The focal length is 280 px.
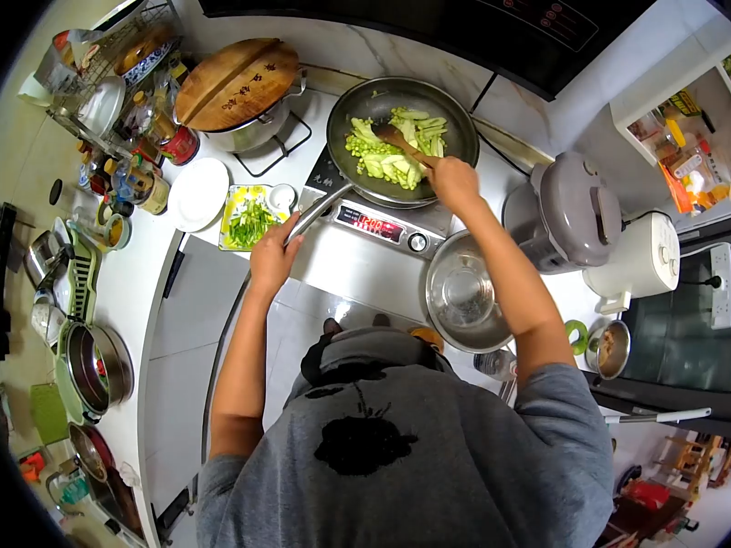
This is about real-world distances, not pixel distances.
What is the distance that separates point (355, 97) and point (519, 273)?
52.3 centimetres

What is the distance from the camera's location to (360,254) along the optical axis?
2.170 ft

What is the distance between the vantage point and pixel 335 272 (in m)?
0.663

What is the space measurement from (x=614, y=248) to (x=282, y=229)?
2.608 feet

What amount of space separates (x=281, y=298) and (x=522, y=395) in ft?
4.223

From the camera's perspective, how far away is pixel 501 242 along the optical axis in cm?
37.0

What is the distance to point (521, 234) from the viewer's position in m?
0.618

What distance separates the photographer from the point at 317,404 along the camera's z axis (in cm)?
28.5

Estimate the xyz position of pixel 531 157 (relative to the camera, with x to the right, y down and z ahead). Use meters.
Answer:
(0.476, -0.338, 0.658)

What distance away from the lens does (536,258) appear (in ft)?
2.059

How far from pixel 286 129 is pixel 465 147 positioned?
18.07 inches

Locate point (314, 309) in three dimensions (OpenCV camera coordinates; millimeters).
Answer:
(-259, 179, 1401)

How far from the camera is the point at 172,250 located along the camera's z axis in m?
0.667

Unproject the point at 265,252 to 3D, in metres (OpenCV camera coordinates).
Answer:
(-0.163, -0.034, 0.437)

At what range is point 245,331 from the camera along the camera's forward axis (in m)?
0.397

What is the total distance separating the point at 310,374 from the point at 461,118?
1.995ft

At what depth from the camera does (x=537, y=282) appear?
0.341 metres

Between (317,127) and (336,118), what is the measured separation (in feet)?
0.579
